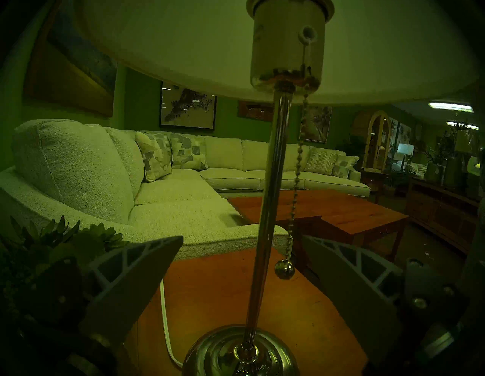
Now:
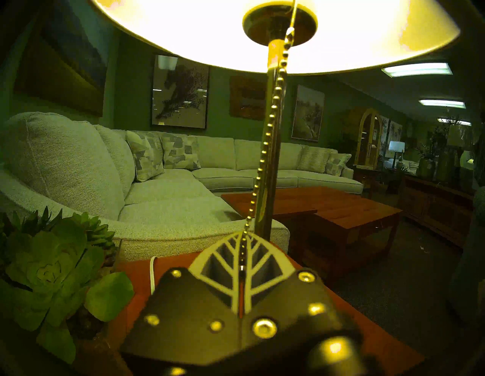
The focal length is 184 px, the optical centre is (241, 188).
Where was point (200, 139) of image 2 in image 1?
[208, 139]
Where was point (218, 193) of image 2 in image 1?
[225, 194]
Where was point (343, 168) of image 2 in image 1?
[350, 171]
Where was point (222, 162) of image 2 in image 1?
[229, 163]
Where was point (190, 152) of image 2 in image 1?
[198, 152]
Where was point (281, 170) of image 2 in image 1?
[289, 171]
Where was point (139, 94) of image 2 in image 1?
[149, 95]
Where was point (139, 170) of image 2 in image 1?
[148, 170]
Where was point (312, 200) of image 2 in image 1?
[318, 204]
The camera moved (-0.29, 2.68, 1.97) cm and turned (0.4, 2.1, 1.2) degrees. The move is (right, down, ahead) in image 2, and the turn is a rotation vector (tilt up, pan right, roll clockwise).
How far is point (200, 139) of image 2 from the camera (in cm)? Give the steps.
In image 1: (208, 139)
Lens distortion: small
Without the rotation = (208, 139) rotated by (-0.4, -2.1, -1.2) degrees = (200, 141)
Disparity in y = 141 − 139 = 2 px, too small to triangulate
Estimated depth ≈ 237.2 cm
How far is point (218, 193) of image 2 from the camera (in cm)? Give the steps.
In image 1: (225, 194)
Lens distortion: small
Without the rotation = (225, 194) rotated by (-0.4, -2.1, -1.2) degrees = (218, 196)
Disparity in y = 196 − 193 = 3 px, too small to triangulate
Estimated depth ≈ 198.1 cm
